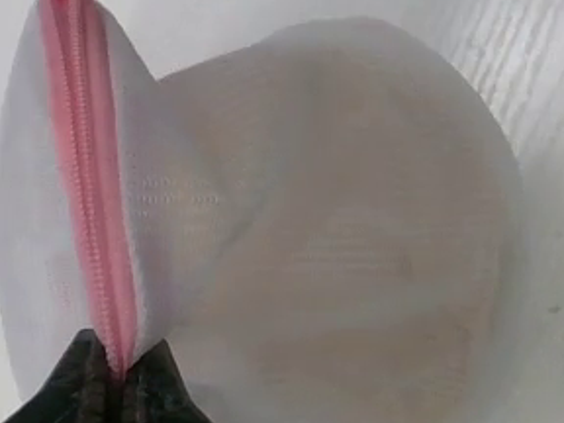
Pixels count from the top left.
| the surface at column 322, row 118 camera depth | 30 centimeters |
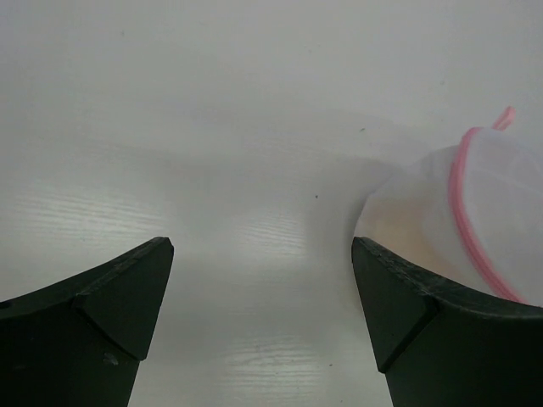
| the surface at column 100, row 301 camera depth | 9 centimeters |
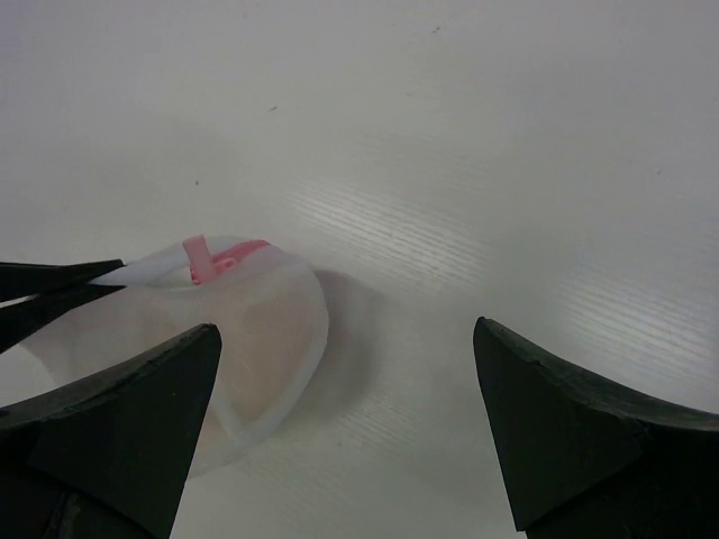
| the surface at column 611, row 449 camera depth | 7 centimeters |
